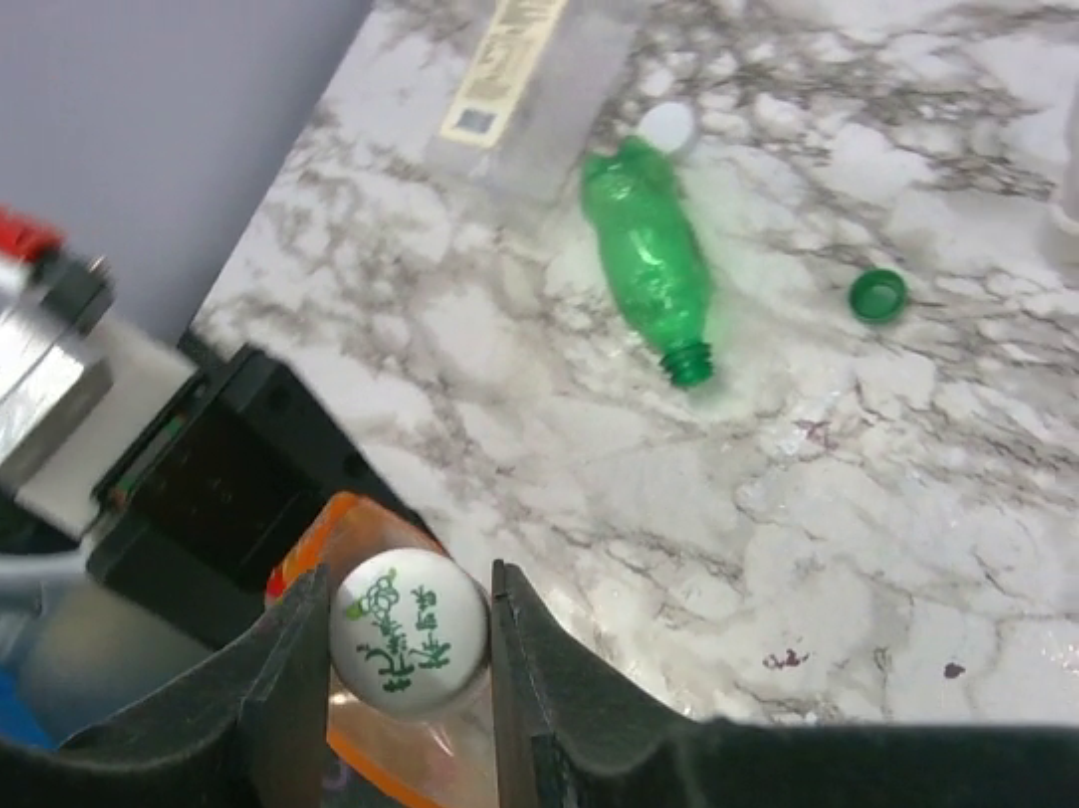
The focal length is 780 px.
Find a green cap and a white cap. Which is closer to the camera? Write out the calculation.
Green cap: pixel (878, 297), depth ≈ 44.5 cm
White cap: pixel (407, 627), depth ≈ 13.3 cm
Compare the depths: 13.3 < 44.5
Closer: white cap
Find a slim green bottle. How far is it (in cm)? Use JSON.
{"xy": [651, 257], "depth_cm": 46.9}
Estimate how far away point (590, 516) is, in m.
0.524
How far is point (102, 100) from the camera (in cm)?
61.2
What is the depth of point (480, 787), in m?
0.174
